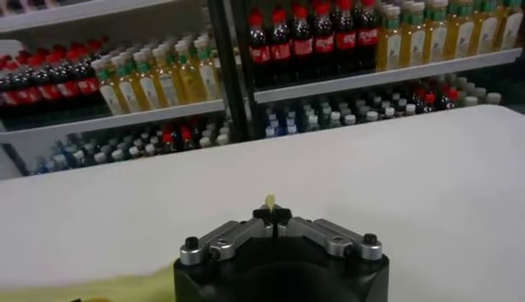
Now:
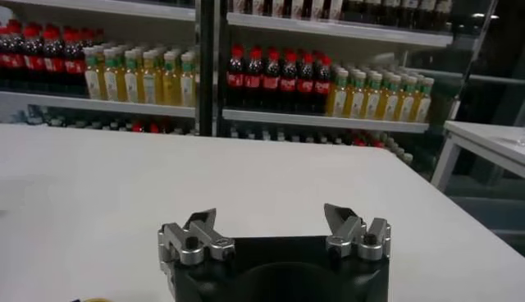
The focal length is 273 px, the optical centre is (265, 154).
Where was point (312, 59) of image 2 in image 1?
[349, 3]
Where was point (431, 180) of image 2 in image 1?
out of view
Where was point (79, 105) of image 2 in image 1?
[105, 124]
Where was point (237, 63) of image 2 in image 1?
[259, 34]
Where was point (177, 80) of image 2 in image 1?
[196, 71]
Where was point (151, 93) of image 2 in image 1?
[172, 94]
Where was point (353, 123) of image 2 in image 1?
[413, 72]
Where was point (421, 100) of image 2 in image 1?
[508, 18]
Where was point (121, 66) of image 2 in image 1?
[134, 71]
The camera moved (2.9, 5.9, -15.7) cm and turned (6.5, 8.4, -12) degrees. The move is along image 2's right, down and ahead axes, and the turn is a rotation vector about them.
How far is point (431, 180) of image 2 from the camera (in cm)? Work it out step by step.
Same point in image 1: out of view, so can't triangulate
Depth by eye ~ 115.1 cm
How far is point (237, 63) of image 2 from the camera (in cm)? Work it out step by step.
Same point in image 1: (259, 34)
Lens distortion: small
Without the rotation = (259, 34) rotated by (-6.5, -8.4, 12) degrees = (241, 66)
Parallax in x = 241 - 237 = 4 px, too small to triangulate
Depth by eye ~ 106.5 cm
